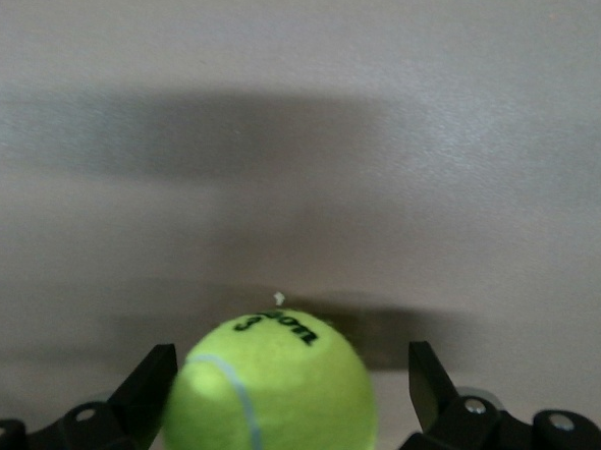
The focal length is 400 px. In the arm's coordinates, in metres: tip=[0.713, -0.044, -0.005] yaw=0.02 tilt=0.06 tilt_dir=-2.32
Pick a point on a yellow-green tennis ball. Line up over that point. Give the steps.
Yellow-green tennis ball: at (272, 381)
Where the gripper would land: (293, 350)
Offset right in the picture ≈ -0.001 m
Offset up in the picture ≈ 0.019 m, after correcting for the viewing angle (in raw pixels, the point is below the landing spot)
Picture right, in the arm's axes = (cos(yaw), sin(yaw)) = (cos(0.02), sin(0.02)) = (1.000, 0.020)
Picture up, in the arm's axes = (-sin(yaw), cos(yaw)) = (-0.020, 1.000)
Move = offset right × picture right + offset up × picture up = -0.001 × (1.000, 0.020) + 0.019 × (-0.020, 1.000) = (-0.001, 0.019) m
Target = tip + move = (0.713, -0.044) + (-0.001, 0.019) = (0.712, -0.025) m
Length of the move = √((-0.001)² + 0.019²) = 0.019 m
Lined up before moving (within 0.02 m)? 0.019 < 0.02, so yes
